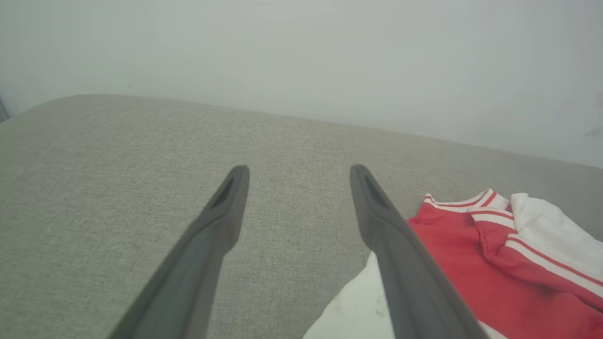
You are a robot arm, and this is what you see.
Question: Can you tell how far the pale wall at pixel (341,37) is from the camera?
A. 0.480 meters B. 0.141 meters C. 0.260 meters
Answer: A

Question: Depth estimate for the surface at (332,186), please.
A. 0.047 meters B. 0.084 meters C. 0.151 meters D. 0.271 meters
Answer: D

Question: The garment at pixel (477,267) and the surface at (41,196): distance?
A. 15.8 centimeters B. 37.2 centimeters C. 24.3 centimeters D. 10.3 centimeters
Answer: B

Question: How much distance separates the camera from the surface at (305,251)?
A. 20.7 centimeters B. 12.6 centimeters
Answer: A

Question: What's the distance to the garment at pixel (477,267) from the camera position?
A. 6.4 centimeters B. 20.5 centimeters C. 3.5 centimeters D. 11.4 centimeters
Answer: B

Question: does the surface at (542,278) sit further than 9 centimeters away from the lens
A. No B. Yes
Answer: B

